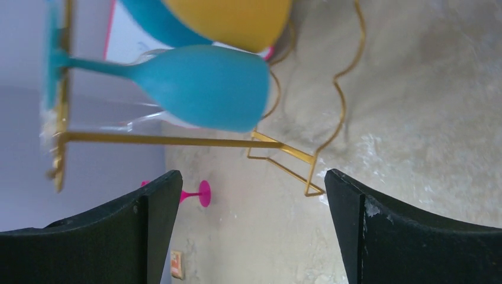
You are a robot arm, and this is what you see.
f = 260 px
how much left or right till im lined up with the yellow cup located at (243, 23)
Reply in plain English.
Answer: Around 0.9 centimetres to the left.
Could you estimate how far the blue spoon located at (206, 81) is from the fingertips of the gripper? Reply in plain English.
Answer: I'd put it at 10.2 centimetres.
After a 6 centimetres push forward along its pointing axis, is the end effector still shy of the yellow cup located at (243, 23)? Write 1 for yes and 0 for no.
Answer: 1
